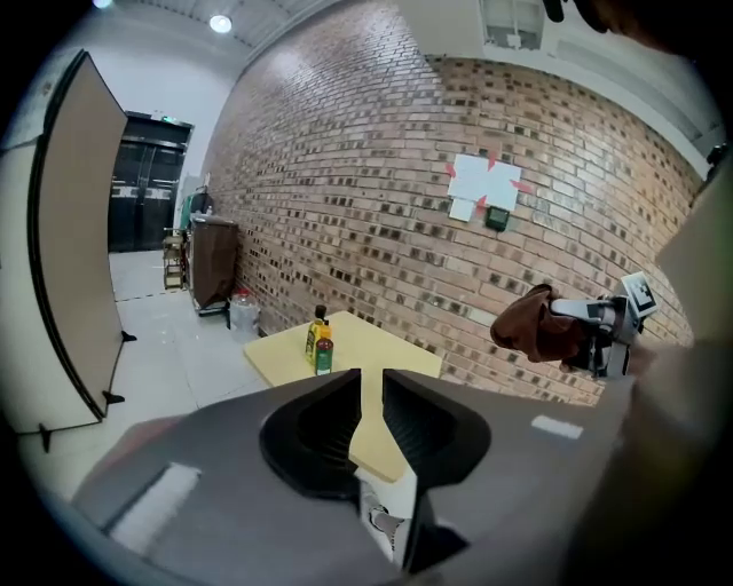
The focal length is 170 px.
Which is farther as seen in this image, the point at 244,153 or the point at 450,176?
the point at 244,153

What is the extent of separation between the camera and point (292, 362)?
51.8 centimetres

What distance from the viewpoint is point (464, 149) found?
60.3 cm

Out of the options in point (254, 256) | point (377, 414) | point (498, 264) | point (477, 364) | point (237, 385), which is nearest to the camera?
point (377, 414)

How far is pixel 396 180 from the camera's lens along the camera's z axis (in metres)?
0.778

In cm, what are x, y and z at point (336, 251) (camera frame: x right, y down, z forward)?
(-19.5, -21.6, 100.3)

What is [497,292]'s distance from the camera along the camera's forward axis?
634 mm

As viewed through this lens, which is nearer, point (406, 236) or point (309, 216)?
point (406, 236)

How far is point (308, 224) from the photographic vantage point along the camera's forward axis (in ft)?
3.566

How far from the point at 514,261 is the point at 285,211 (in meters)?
1.464

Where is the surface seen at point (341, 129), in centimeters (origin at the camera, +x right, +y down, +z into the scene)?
(-17.5, -102.5, 87.9)

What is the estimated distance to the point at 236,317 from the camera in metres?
1.316

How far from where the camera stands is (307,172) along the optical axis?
3.440 feet

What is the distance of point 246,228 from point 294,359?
1.657 m

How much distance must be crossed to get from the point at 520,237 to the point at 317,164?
1237 mm

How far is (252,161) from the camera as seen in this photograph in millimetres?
1414

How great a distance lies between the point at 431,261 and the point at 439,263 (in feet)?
0.124

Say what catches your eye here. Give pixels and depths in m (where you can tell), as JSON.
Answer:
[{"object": "smaller green bottle", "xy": [324, 356], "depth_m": 0.479}, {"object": "cloth", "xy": [538, 326]}]
